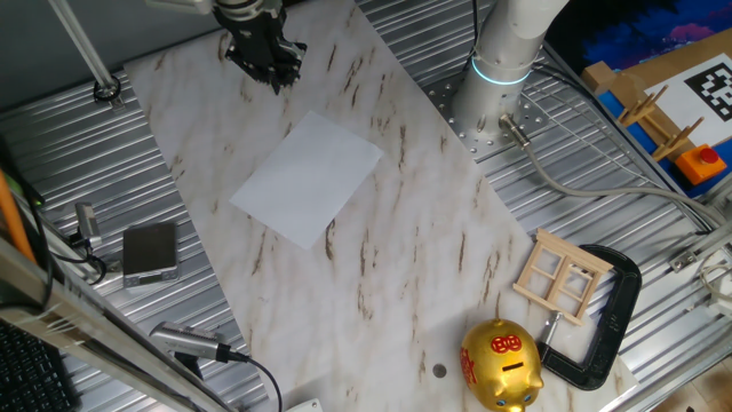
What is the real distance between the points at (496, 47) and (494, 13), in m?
0.064
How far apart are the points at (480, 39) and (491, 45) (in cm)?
3.6
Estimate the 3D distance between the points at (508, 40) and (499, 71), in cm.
8.1
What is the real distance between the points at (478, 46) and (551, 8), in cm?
17.5
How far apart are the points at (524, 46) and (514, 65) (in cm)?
5.1
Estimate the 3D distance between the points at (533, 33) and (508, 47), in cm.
5.1
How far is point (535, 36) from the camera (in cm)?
96.9
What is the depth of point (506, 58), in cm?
101.6
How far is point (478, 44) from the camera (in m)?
1.054
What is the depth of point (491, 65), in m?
1.048
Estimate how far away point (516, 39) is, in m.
0.970
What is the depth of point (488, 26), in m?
0.998
